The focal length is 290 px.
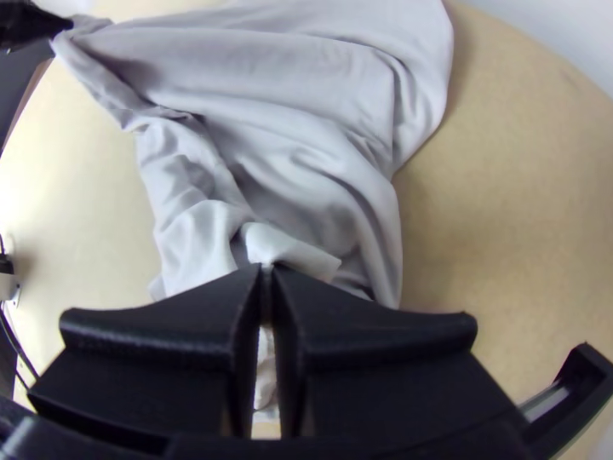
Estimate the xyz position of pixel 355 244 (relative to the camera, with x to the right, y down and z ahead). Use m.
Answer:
(0.035, 0.011, 0.210)

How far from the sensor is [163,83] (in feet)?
0.71

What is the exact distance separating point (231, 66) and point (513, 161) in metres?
0.28

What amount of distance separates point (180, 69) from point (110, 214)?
18.5 centimetres

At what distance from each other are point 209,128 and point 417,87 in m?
0.19

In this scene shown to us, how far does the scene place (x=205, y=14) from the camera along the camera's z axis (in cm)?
22.3

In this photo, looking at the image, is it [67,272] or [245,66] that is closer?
[245,66]

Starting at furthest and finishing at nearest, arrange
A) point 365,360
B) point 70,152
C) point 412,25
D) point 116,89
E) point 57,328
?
1. point 70,152
2. point 57,328
3. point 412,25
4. point 116,89
5. point 365,360

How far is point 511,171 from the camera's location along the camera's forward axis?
227 mm

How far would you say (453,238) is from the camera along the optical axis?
23.0 cm

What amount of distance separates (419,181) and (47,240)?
470mm

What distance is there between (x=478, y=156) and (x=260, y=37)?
0.23 meters

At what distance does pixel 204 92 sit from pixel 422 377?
25.9 cm

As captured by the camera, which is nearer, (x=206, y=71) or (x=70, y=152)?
(x=206, y=71)

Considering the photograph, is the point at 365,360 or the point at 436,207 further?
the point at 436,207

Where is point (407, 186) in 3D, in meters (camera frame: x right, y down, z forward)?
(0.088, -0.035, 0.241)

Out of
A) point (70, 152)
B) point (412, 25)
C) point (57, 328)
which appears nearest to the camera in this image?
point (412, 25)

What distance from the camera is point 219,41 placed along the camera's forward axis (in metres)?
0.21

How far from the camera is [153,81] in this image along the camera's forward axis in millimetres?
215

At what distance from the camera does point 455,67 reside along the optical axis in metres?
0.25

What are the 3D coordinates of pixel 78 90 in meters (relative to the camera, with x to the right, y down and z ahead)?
(-0.368, -0.220, 0.328)

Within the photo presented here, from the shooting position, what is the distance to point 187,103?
0.729ft

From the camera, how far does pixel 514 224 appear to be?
8.72 inches
